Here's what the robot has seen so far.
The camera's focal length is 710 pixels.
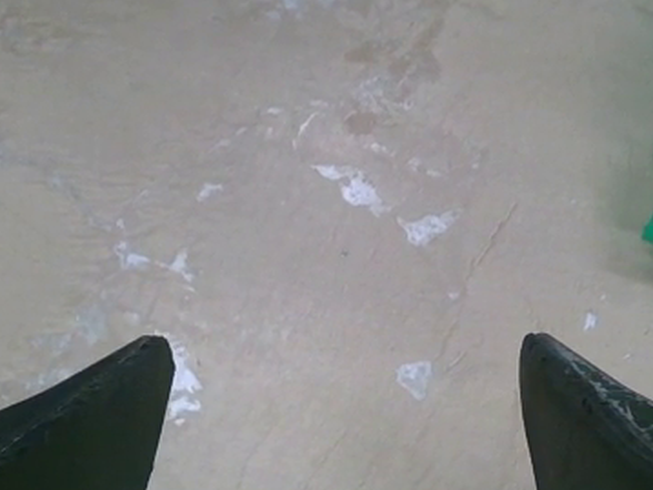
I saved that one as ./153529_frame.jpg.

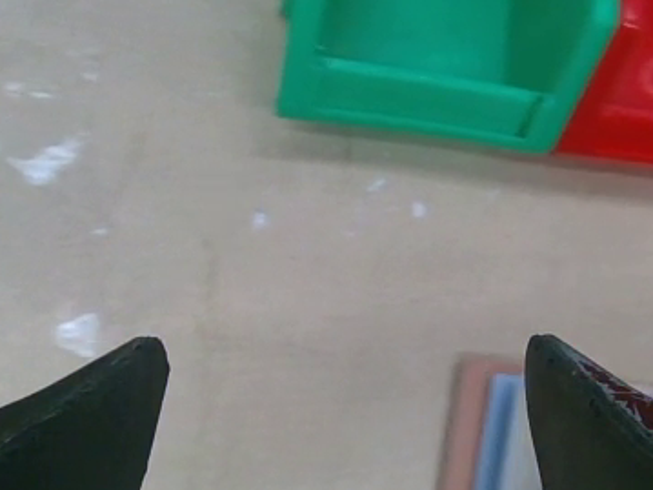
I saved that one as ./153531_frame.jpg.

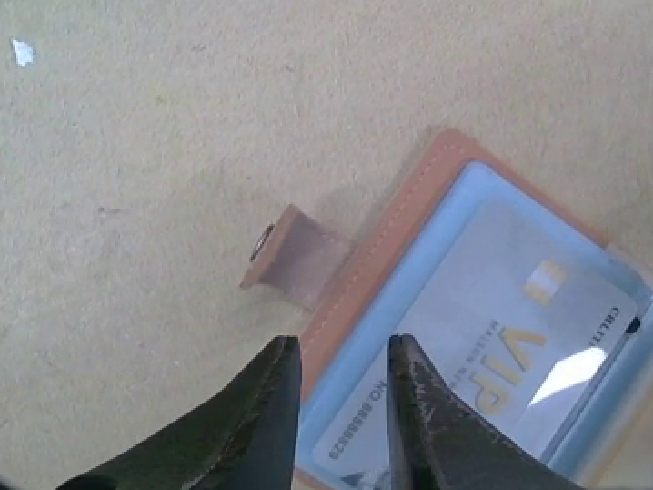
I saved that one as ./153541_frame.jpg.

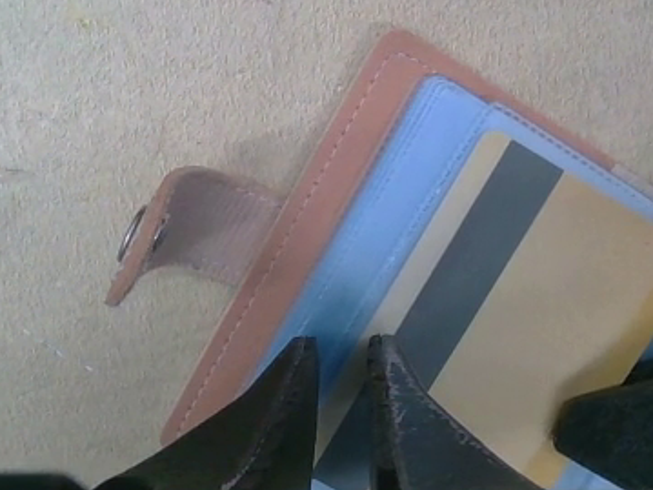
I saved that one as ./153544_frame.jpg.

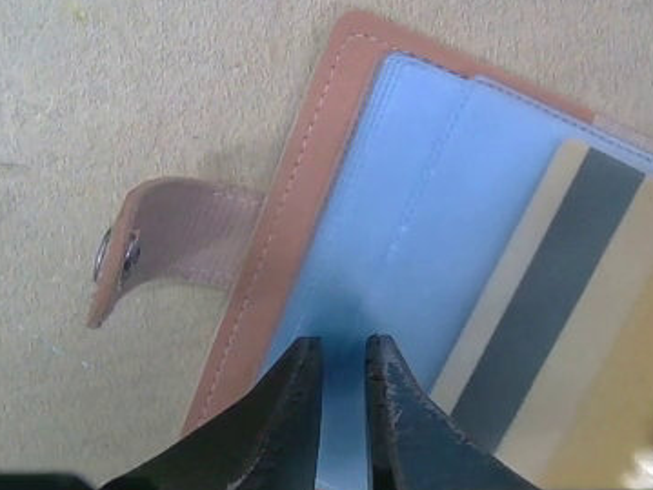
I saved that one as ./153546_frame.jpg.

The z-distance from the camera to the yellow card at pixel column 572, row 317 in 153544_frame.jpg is 0.148 metres.
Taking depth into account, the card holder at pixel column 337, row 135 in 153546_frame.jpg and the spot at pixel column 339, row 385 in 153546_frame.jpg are 0.052 metres apart.
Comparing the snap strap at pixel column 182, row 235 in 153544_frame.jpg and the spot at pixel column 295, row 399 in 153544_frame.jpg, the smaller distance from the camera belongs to the spot at pixel column 295, row 399 in 153544_frame.jpg.
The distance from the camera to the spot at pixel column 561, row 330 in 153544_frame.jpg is 0.149 metres.
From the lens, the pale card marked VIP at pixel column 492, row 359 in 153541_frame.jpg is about 0.191 metres away.
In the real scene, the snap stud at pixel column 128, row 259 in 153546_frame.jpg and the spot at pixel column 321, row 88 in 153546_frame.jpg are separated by 0.053 metres, point to point.
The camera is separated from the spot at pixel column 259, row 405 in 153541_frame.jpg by 0.103 metres.
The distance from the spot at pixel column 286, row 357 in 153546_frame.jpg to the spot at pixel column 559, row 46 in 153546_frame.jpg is 0.086 metres.
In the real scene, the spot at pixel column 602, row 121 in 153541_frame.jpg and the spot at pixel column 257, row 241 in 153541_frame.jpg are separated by 0.104 metres, point to point.
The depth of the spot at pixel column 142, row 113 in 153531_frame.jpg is 0.300 metres.
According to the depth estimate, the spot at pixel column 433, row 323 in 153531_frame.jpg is 0.315 metres from the camera.
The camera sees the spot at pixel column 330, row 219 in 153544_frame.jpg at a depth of 0.150 metres.
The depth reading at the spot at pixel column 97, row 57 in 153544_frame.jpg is 0.140 metres.
